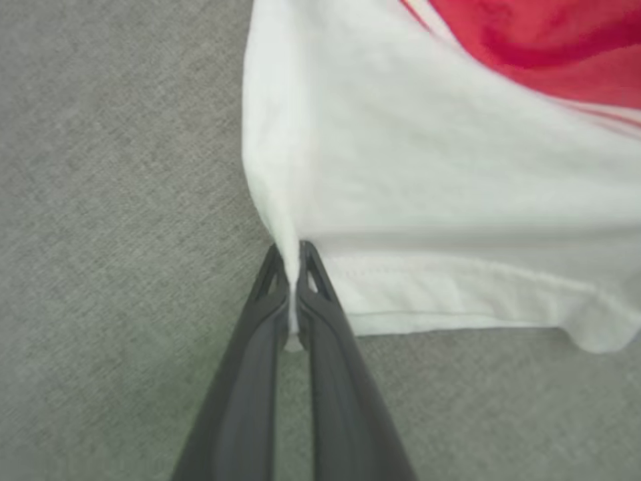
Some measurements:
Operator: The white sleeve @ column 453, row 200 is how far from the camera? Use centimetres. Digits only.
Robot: 10
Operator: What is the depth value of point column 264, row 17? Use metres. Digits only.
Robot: 0.10
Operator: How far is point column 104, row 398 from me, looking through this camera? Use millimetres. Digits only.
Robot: 100
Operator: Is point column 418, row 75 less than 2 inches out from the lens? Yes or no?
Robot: no
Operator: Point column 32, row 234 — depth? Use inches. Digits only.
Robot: 4
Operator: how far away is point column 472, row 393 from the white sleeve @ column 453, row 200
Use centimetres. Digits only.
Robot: 6
